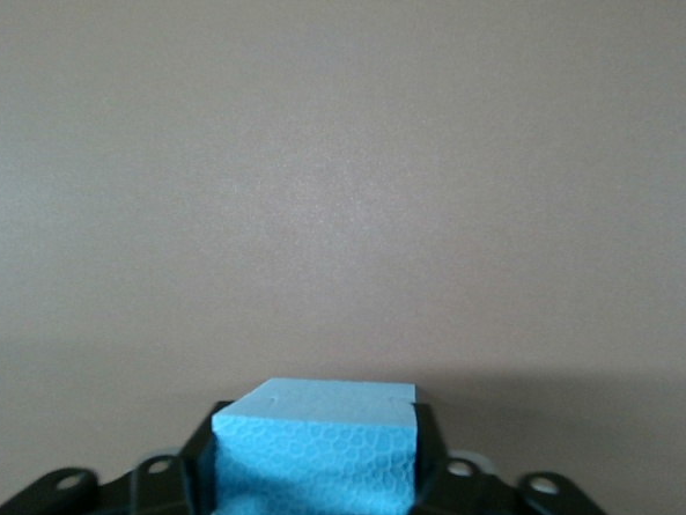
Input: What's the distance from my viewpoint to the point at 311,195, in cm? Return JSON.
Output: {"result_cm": 19.0}
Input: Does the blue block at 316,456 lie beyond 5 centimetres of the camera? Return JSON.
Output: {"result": true}
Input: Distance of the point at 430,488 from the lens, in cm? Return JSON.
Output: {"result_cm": 10.4}
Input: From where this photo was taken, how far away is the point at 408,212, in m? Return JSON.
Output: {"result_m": 0.184}
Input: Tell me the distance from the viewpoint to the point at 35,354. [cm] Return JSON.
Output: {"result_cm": 20.4}
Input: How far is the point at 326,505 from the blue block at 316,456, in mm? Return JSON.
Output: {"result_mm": 13}
